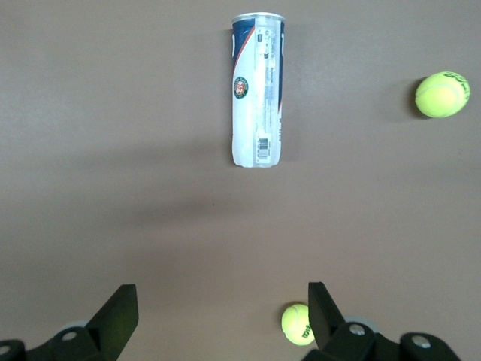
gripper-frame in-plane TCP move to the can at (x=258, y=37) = 3.4 centimeters right, 22.3 centimeters up
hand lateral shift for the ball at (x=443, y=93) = 30.1 centimeters right
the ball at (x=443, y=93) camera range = 41.1 centimeters
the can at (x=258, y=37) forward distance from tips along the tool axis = 24.3 centimeters
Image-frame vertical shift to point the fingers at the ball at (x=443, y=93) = up
